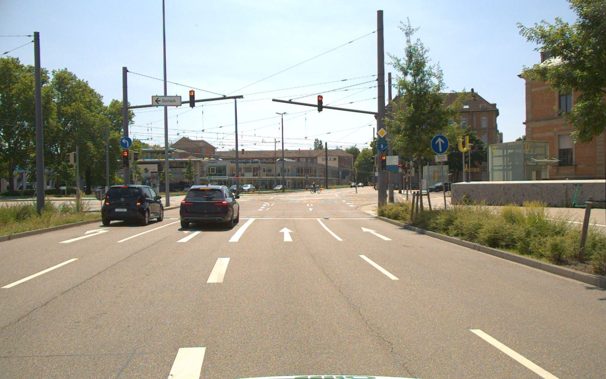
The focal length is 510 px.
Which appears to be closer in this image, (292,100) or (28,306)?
(28,306)

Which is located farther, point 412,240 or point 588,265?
point 412,240

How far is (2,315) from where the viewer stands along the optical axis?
19.6 ft

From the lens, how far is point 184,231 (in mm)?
16956

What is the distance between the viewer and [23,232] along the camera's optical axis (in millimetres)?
14863

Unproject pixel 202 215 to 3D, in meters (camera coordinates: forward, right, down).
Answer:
(17.48, -3.61, 0.94)

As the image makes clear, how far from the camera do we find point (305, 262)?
33.9ft

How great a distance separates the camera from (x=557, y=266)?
363 inches

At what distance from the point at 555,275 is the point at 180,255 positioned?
24.4 ft

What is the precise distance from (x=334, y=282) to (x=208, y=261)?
10.3ft

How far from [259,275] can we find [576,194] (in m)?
22.1

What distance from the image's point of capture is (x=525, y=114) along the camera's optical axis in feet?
158

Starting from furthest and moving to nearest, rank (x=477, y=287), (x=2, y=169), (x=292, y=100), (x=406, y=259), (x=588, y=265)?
(x=2, y=169)
(x=292, y=100)
(x=406, y=259)
(x=588, y=265)
(x=477, y=287)

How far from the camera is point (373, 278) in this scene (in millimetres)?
8565

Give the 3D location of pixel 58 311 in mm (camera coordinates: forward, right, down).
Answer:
(6134, -3003, 1434)

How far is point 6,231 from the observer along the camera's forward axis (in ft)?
49.0

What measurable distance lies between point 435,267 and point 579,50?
457 cm

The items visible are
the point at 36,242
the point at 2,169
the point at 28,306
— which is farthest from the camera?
the point at 2,169

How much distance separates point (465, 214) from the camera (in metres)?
15.6

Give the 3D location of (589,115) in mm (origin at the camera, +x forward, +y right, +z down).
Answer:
(8852, 4893, -1174)

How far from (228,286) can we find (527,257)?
20.2 ft

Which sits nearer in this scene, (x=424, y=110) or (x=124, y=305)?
(x=124, y=305)

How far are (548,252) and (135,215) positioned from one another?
1396cm
